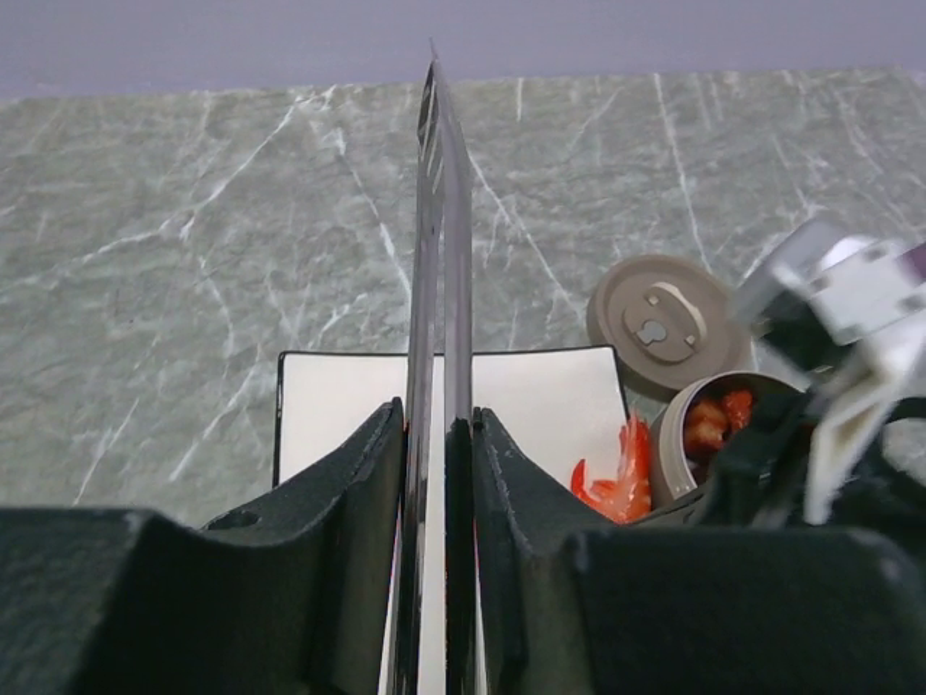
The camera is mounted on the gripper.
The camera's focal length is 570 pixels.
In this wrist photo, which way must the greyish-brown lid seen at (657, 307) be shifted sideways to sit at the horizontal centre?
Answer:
left
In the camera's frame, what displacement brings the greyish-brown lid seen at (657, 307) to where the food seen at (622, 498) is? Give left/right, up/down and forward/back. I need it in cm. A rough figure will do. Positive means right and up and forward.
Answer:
(-5, -12, -8)
